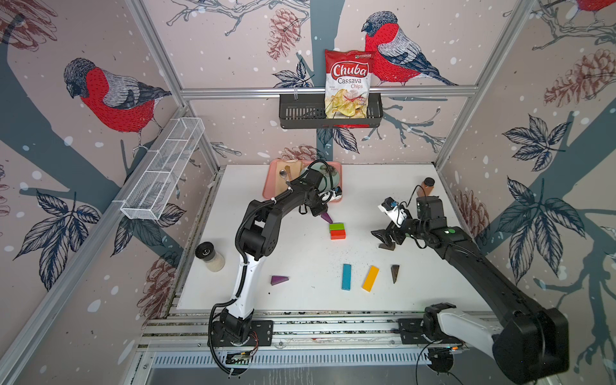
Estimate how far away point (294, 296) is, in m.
0.825
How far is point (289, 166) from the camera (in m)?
1.220
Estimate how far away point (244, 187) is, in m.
1.155
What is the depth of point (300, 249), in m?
0.937
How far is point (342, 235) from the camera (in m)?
0.949
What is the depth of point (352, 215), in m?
1.040
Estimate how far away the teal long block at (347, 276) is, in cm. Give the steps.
Edges: (347, 263), (347, 290)
Actual size ≈ 9.4 cm
Apparent size = 290 − 263 = 27 px
Focal length ≈ 230 px
Distance from the camera = focal length × actual size / apparent size = 230 × 9.4 / 27 = 80.1 cm
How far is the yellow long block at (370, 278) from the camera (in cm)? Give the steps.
Edges: (366, 290), (375, 266)
Actual size ≈ 9.7 cm
Apparent size = √((375 − 366)² + (290 − 266)²) = 26 px
Distance from the camera = focal length × actual size / apparent size = 230 × 9.7 / 26 = 85.8 cm
